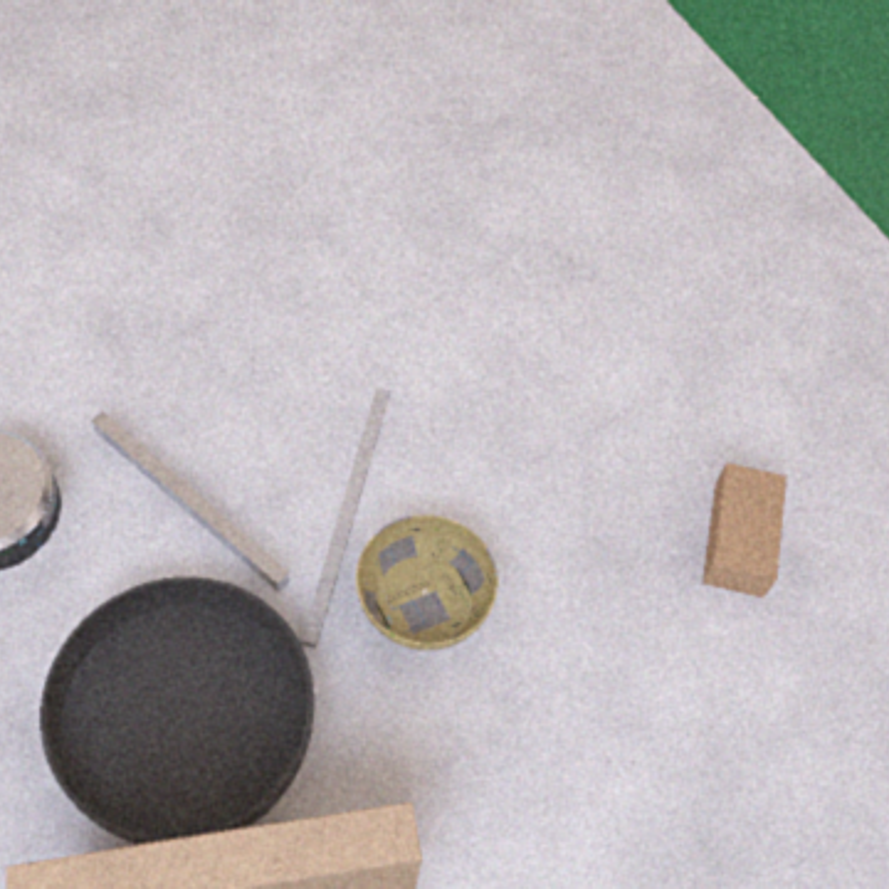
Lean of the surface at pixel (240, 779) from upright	90°
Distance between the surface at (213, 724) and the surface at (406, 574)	144 millimetres
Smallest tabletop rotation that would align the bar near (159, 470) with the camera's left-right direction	41°
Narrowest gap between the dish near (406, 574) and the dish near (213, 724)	41 millimetres
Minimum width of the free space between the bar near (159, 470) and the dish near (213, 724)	20 millimetres
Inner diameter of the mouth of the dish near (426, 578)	79 millimetres
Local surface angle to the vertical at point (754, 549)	90°
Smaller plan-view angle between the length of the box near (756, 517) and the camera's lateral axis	77°
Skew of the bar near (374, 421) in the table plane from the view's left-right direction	78°
